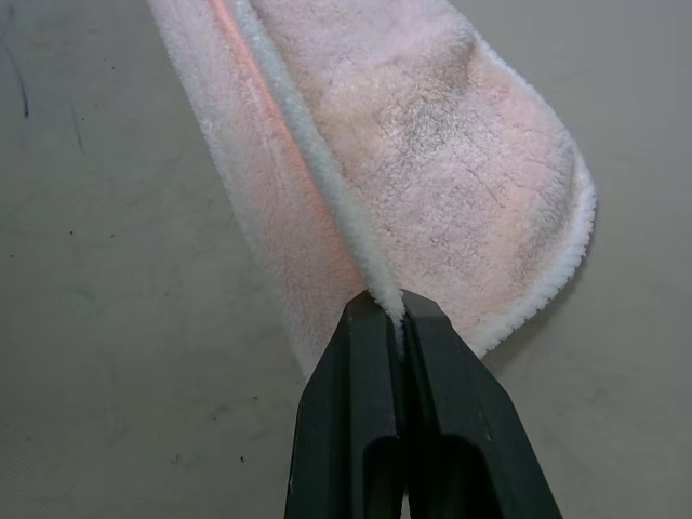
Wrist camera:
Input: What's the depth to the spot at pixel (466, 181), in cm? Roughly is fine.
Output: Estimated at 13 cm.
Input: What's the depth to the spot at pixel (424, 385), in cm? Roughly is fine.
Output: Estimated at 7 cm.
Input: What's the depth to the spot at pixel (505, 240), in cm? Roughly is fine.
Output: Estimated at 13 cm.
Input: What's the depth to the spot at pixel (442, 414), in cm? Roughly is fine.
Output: Estimated at 6 cm.
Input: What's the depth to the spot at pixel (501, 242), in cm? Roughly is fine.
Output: Estimated at 13 cm.
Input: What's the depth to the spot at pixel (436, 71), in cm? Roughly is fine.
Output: Estimated at 14 cm.
